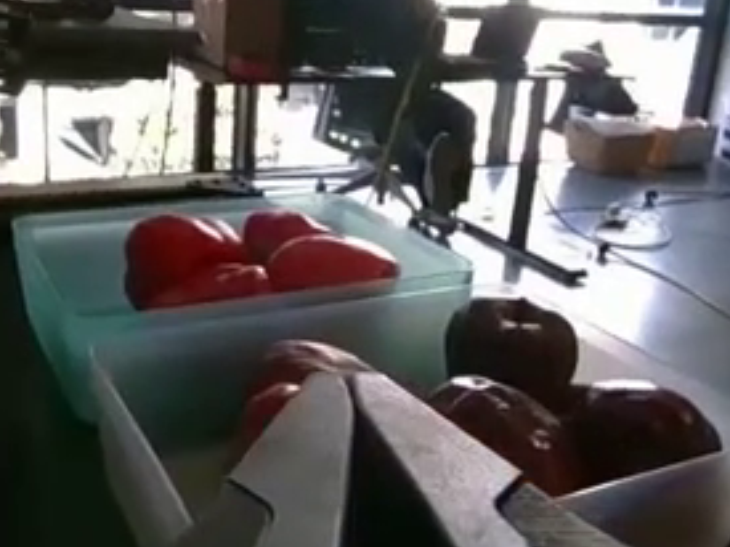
The distance from the camera to the point at <195, 266> is 53.1 centimetres.
The distance between the camera and the point at <667, 234> comes out to 393.1 centimetres.
The point at <380, 452> is at a depth of 8.5 centimetres.
